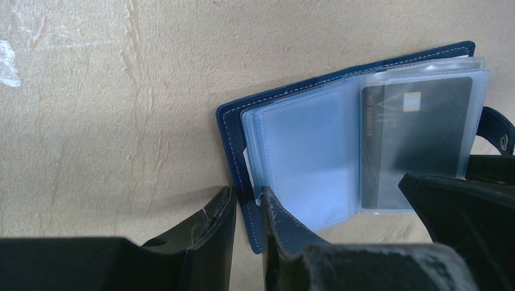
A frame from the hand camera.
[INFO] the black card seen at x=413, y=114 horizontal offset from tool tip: 92 millimeters to the right
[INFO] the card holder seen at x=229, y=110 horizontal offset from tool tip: 8 millimeters to the left
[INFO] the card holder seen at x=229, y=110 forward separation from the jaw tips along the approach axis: 22 millimeters
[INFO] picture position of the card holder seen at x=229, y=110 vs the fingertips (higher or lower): higher
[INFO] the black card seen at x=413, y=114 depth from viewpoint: 143 millimeters
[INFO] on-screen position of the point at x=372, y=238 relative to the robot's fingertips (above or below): below
